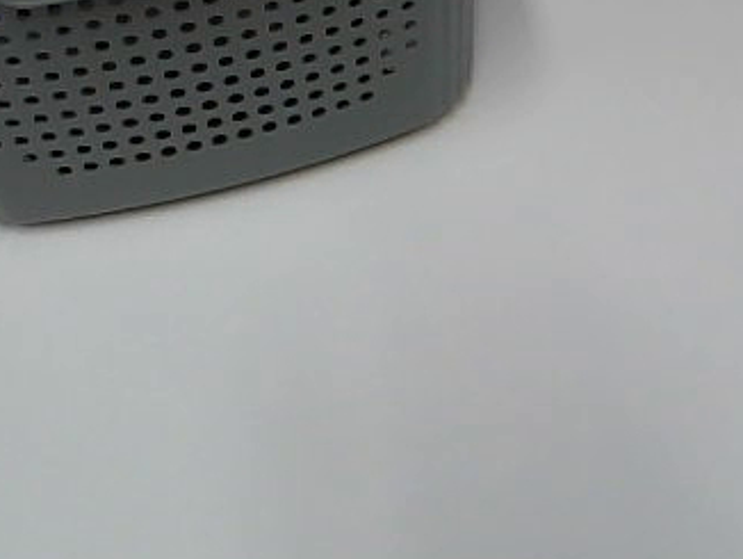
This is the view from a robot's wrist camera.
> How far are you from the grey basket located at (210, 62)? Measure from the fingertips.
Roughly 308 mm.
